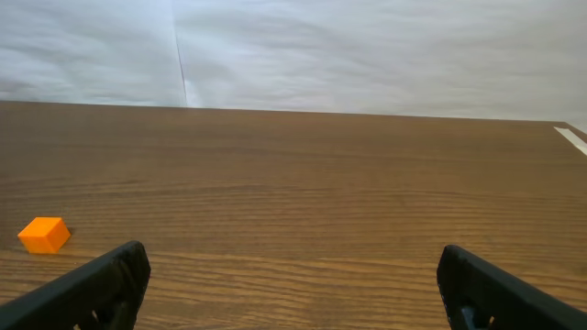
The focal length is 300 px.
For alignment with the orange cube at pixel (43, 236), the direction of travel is left.
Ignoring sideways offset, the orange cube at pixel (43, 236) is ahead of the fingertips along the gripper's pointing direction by 12.0cm.
